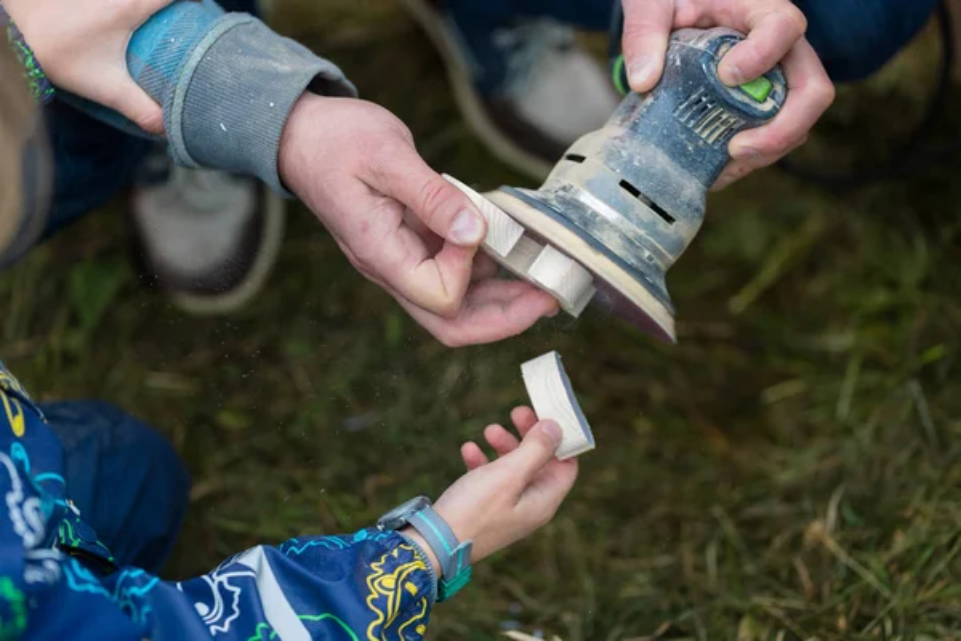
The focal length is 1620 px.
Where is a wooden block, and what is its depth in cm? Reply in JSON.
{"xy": [532, 257], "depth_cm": 86.7}
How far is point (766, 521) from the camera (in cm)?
112.2
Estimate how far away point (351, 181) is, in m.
0.88
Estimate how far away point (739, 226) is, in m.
1.31
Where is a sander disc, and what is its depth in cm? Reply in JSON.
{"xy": [596, 265], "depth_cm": 83.2}
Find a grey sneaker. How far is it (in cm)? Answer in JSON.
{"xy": [205, 234], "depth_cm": 121.5}
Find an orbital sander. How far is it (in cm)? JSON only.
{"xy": [633, 186], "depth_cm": 85.8}
